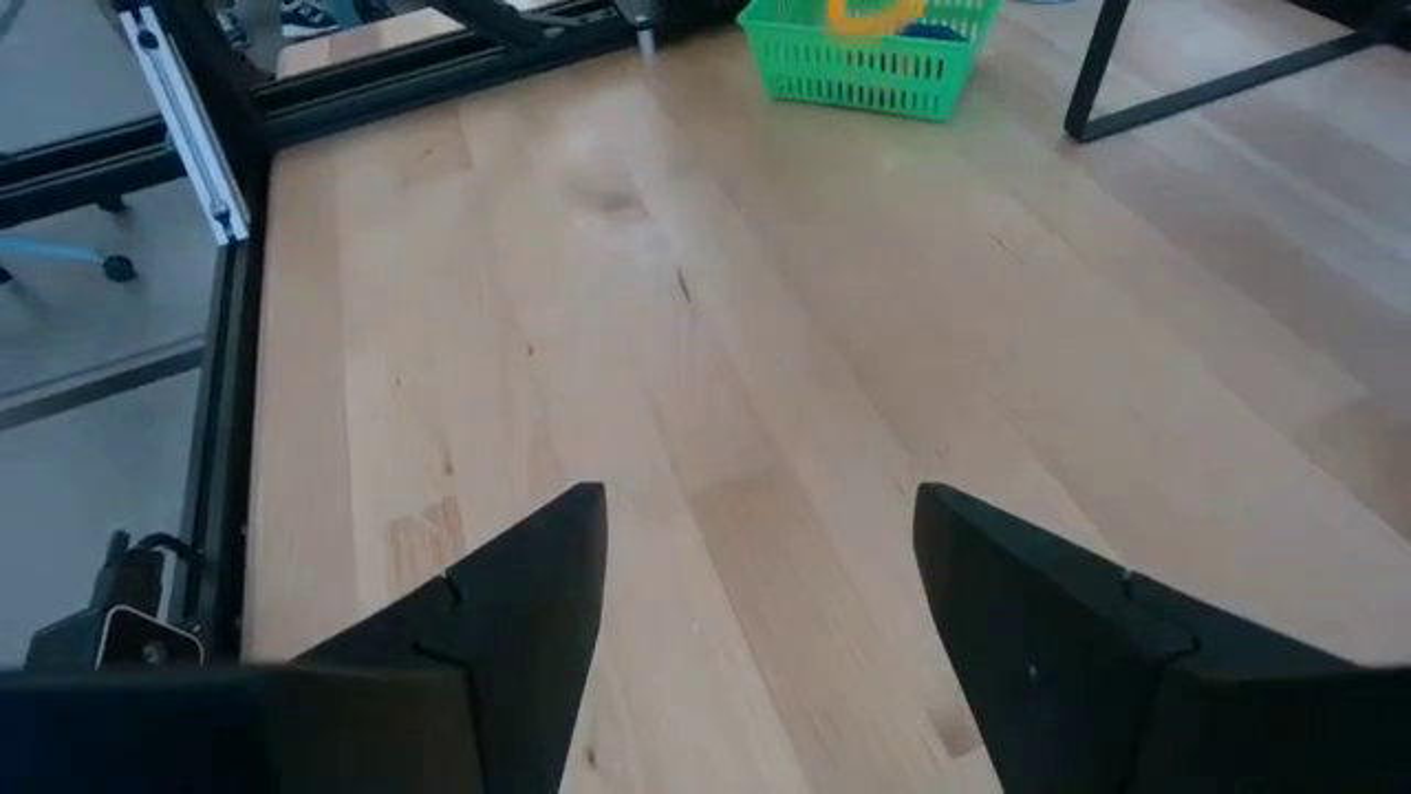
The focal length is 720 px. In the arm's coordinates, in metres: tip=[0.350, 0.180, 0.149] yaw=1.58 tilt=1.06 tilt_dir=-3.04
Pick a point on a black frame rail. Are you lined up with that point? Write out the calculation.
Black frame rail: pixel (1085, 129)
Going straight down, the gripper lands at: (810, 766)
Gap right in the image ≈ 0.194 m
Gap up in the image ≈ 0.341 m
Image right, in the arm's axes = (cos(yaw), sin(yaw)) = (cos(1.58), sin(1.58)) = (-0.009, 1.000)
Image up, in the arm's axes = (-sin(yaw), cos(yaw)) = (-1.000, -0.009)
Move = gap right × image right + gap up × image up = 0.194 × (-0.009, 1.000) + 0.341 × (-1.000, -0.009) = (-0.343, 0.191) m
New position = tip + move = (0.350, 0.180) + (-0.343, 0.191) = (0.007, 0.371) m
Length of the move = √((-0.343)² + 0.191²) = 0.393 m
Lined up (within 0.02 m)? 0.393 ≥ 0.02, so no
